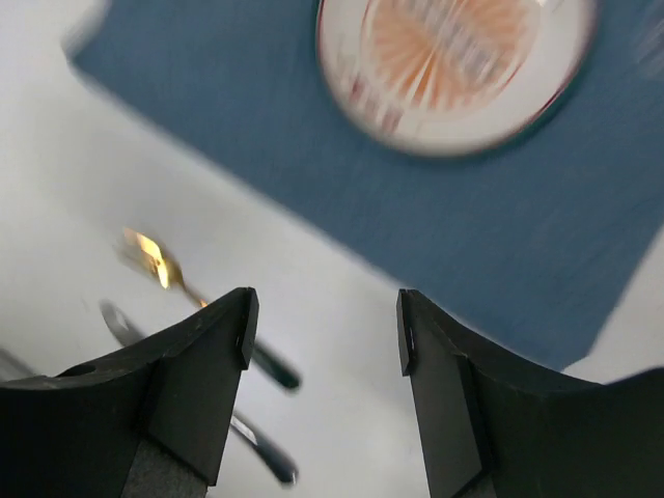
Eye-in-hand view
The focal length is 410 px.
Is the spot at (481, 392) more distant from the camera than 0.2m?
No.
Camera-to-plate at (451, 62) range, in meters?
Approximately 0.287m.
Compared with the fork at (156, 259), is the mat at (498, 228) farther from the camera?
No.
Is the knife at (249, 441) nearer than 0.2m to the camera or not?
No.
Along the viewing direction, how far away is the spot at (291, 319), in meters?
Approximately 0.320m.
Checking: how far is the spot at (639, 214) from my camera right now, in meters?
Approximately 0.273m.
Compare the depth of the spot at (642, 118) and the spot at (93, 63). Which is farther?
The spot at (93, 63).
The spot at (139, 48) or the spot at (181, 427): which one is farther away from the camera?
The spot at (139, 48).
